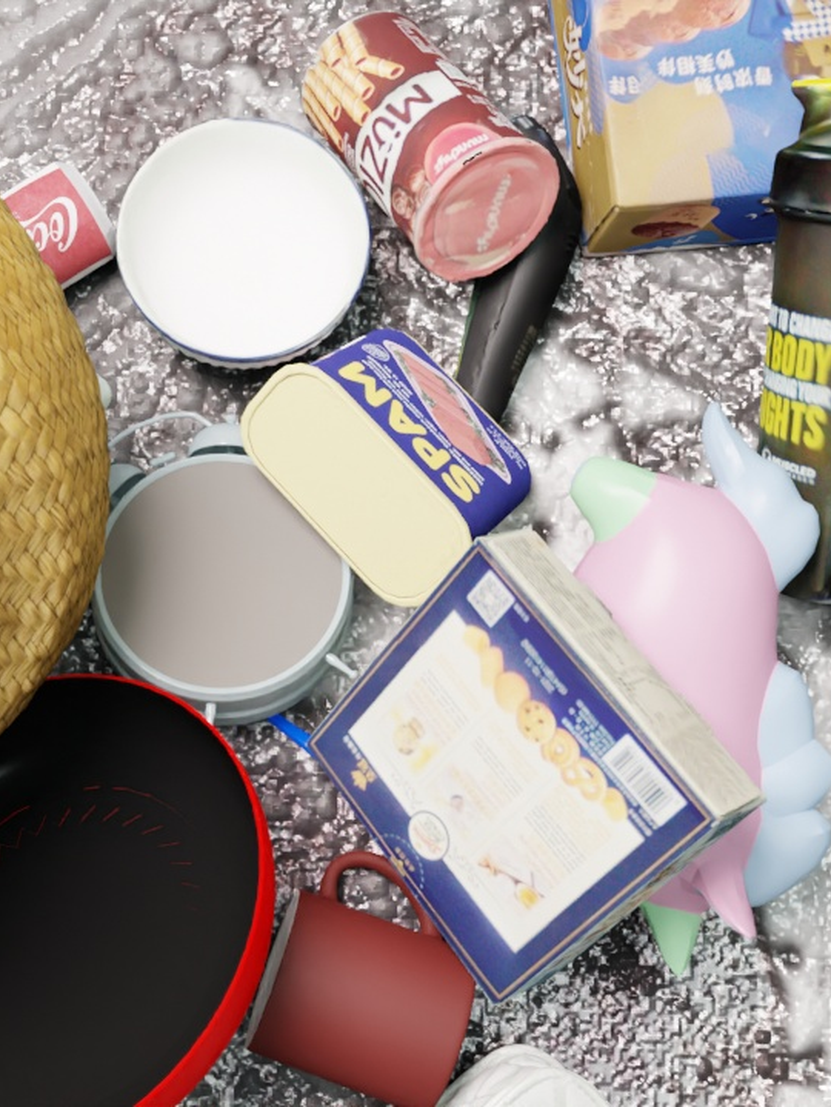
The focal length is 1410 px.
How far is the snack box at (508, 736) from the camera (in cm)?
59.0
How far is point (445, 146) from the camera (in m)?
0.62
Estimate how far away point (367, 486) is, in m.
0.61
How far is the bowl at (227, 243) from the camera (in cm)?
67.7
